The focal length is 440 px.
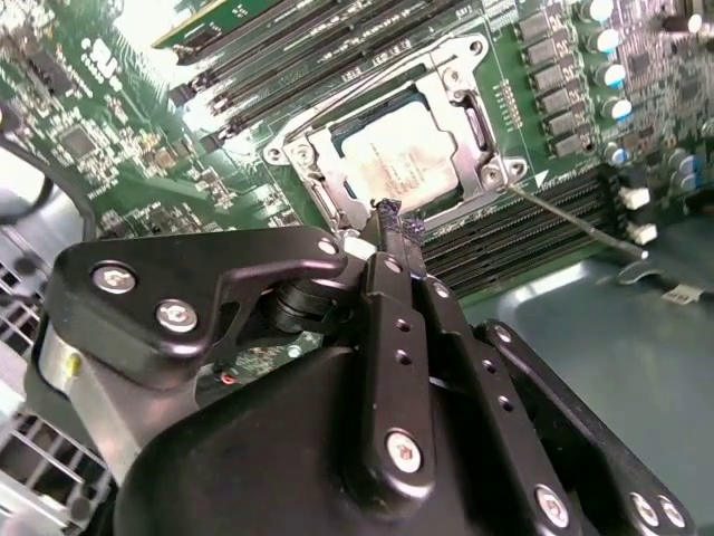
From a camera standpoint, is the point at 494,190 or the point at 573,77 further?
the point at 494,190

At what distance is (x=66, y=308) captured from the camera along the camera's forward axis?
0.067m

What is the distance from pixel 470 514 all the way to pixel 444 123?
151 millimetres

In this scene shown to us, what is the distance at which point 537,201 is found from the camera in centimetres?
19.5

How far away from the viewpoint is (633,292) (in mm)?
201

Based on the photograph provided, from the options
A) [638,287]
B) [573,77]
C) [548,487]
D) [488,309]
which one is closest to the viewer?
[548,487]

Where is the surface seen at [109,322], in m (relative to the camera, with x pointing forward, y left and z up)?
(0.065, 0.036, -0.008)

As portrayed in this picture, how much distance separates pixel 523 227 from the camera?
0.213 meters

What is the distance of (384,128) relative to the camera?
0.599 feet

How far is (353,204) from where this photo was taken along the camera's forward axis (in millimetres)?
202

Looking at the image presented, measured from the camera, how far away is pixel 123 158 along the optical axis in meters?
0.197

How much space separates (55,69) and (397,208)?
15.0 centimetres

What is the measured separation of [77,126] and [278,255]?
149 millimetres

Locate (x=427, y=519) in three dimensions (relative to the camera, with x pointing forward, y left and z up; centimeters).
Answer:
(6.3, -1.0, -3.6)

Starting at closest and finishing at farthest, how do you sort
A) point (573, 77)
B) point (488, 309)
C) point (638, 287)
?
point (573, 77) → point (638, 287) → point (488, 309)

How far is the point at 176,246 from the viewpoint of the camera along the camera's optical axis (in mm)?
85

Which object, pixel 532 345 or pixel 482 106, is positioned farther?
pixel 532 345

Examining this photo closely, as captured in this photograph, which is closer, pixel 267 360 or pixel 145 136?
pixel 145 136

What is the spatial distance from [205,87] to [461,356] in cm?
14.6

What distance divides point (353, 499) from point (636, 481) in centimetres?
5.9

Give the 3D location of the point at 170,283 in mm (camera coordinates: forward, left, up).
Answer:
(76, 32, -3)

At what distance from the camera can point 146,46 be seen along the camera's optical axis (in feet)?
0.569

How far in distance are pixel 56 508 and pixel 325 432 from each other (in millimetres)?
210
